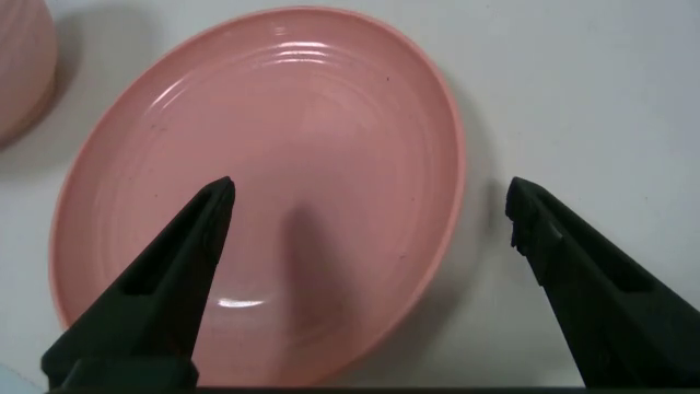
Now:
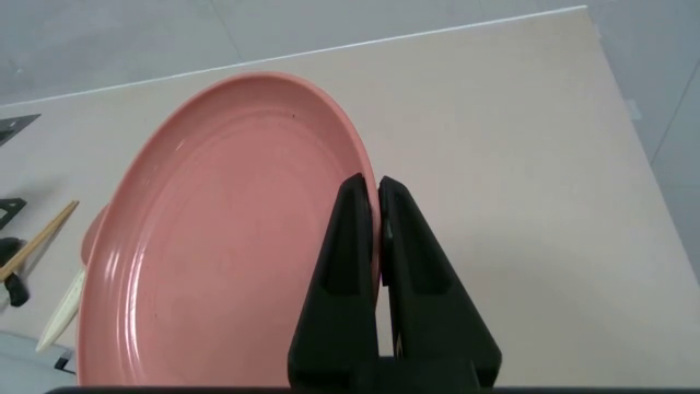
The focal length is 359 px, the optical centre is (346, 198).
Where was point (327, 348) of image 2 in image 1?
on the gripper
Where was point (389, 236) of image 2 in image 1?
on the gripper
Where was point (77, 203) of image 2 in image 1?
out of view
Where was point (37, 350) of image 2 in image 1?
out of view
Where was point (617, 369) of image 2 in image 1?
out of view
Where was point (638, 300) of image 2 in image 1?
out of view
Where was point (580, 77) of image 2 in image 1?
out of view
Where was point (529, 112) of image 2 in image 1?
out of view
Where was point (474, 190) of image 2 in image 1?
[557, 19]
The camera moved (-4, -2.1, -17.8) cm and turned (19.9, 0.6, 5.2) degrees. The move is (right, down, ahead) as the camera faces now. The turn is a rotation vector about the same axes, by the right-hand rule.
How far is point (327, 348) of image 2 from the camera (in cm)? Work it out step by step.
Match in image 1: it moves with the camera, so can't triangulate
Estimated depth ≈ 6.5 cm
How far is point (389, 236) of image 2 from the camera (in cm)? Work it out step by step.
Match in image 1: it moves with the camera, so can't triangulate
Estimated depth ≈ 9.7 cm
